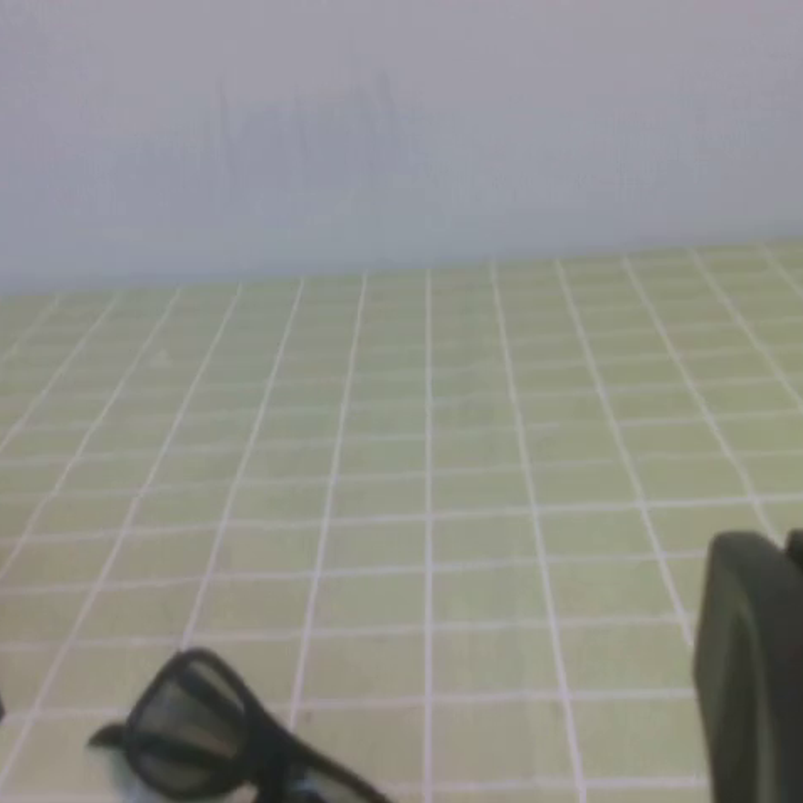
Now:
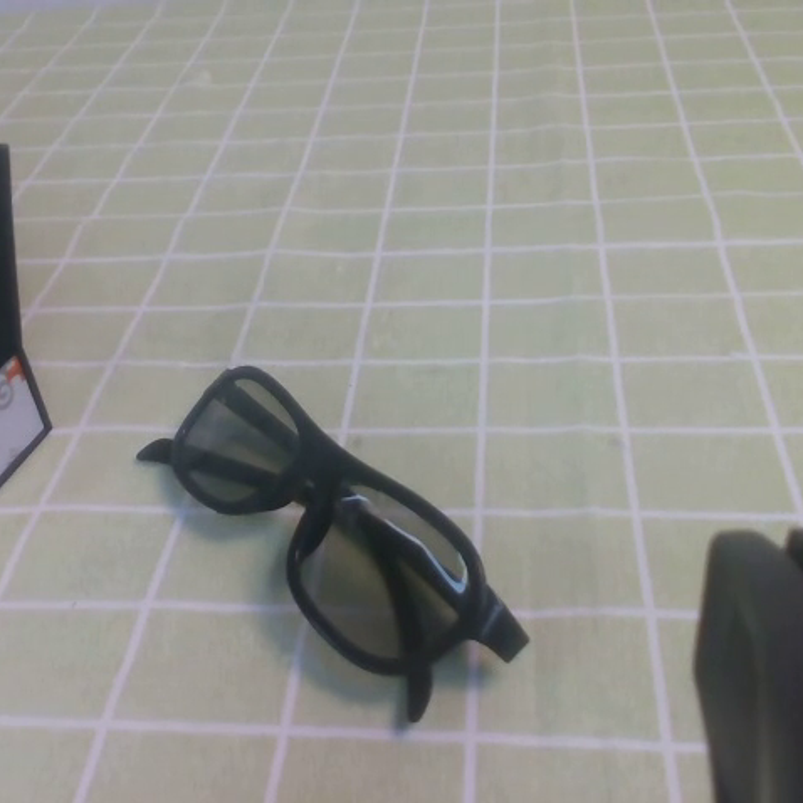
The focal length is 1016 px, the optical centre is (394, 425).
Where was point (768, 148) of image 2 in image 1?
[678, 412]
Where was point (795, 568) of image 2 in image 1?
on the gripper
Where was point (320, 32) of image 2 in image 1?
[268, 312]
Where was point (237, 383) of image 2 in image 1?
[188, 665]
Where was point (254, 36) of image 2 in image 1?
[208, 316]
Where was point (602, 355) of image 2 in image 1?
[540, 619]
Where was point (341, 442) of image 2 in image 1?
[291, 720]
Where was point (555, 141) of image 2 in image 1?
[486, 409]
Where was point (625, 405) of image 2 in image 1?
[564, 669]
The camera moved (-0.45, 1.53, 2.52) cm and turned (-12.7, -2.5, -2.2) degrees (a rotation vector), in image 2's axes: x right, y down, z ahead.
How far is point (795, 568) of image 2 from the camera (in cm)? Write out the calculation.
In image 1: it moves with the camera, so can't triangulate
Depth by eye ≈ 10.3 cm
